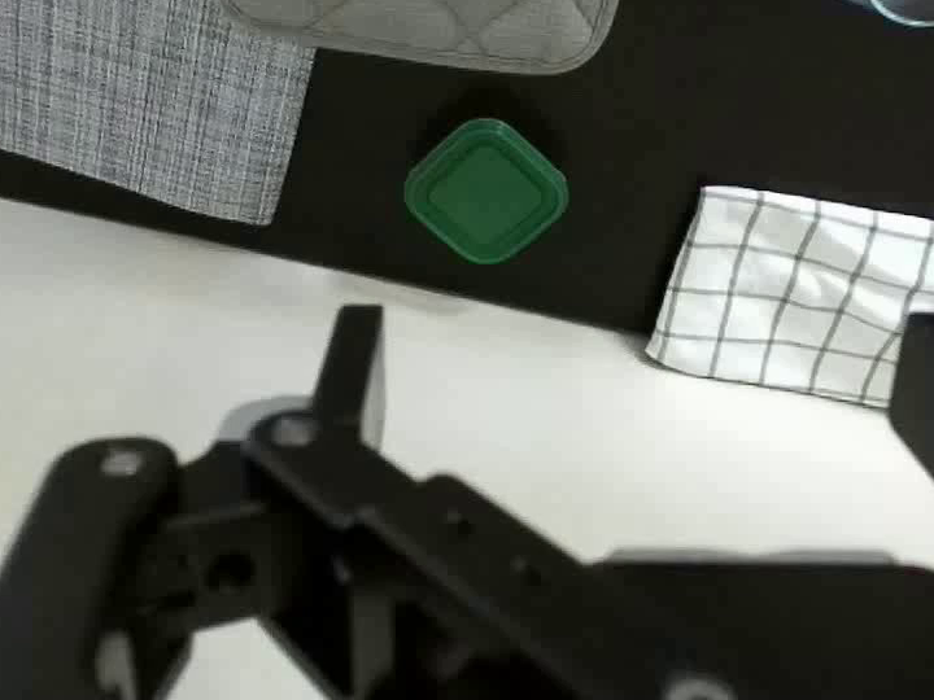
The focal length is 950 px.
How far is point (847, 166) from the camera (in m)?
0.63
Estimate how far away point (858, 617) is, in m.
0.09
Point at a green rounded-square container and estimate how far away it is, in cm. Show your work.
Location: (484, 186)
Edge pixels: (438, 145), (534, 240)
Size in pixels = √((534 − 438)² + (240 − 145)²) = 135 px
Actual size ≈ 9.2 cm
Depth = focal length × actual size ÷ size in pixels = 950 × 9.2 ÷ 135 = 64.7 cm
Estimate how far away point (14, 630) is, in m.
0.08
